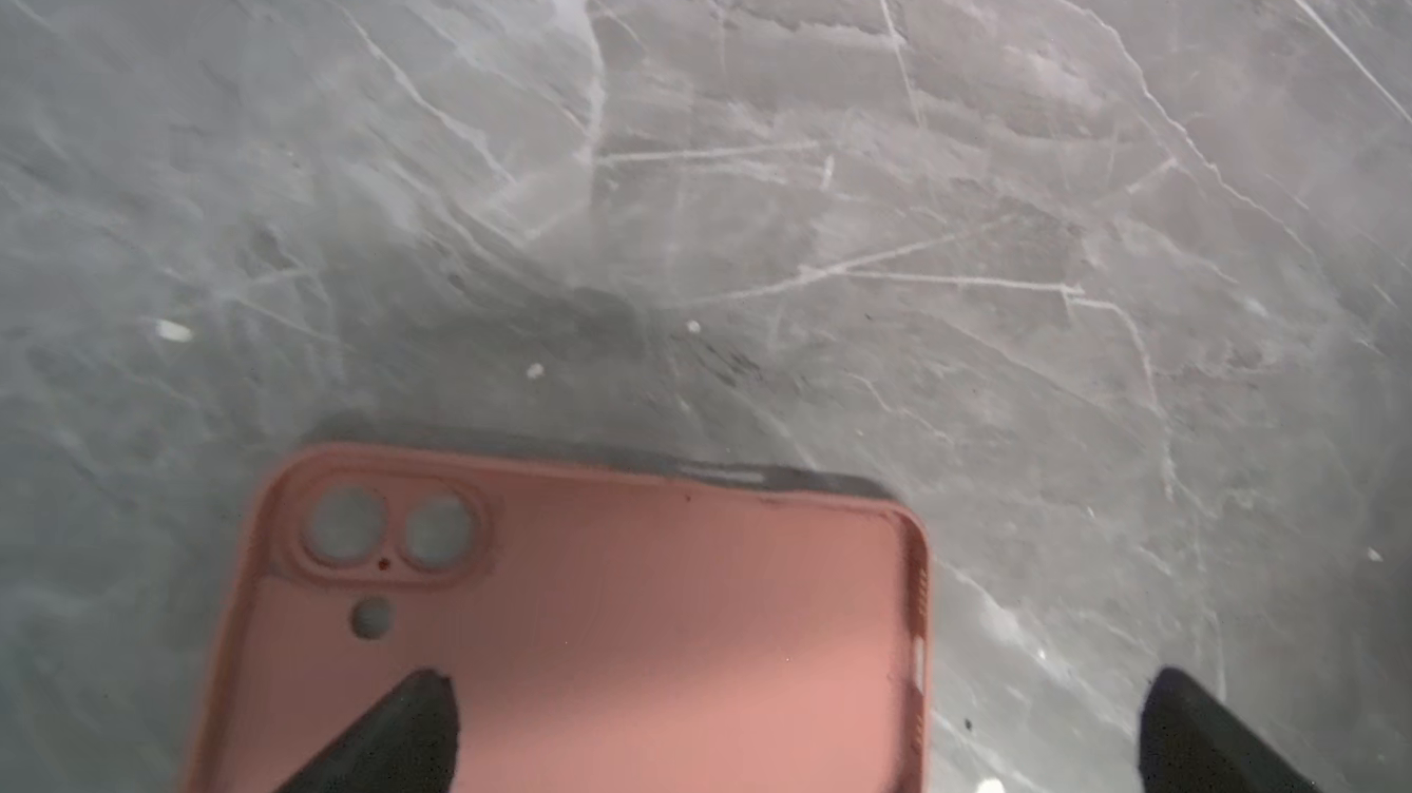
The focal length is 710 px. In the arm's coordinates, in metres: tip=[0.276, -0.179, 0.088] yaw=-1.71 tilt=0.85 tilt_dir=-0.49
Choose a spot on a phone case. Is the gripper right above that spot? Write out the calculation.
Phone case: at (679, 636)
Spot straight below the gripper: (676, 650)
Gap right in the image: about 0.001 m
Gap up in the image: about 0.003 m
Image right, in the arm's axes = (cos(yaw), sin(yaw)) = (cos(-1.71), sin(-1.71)) = (-0.139, -0.990)
Image up, in the arm's axes = (-sin(yaw), cos(yaw)) = (0.990, -0.139)
Move = gap right * image right + gap up * image up = 0.001 * (-0.139, -0.990) + 0.003 * (0.990, -0.139) = (0.003, -0.001) m
New position = tip + move = (0.276, -0.179) + (0.003, -0.001) = (0.279, -0.180) m
Length of the move = sqrt(0.003^2 + (-0.001)^2) = 0.003 m
Lined up (within 0.02 m)? 0.003 < 0.02, so yes
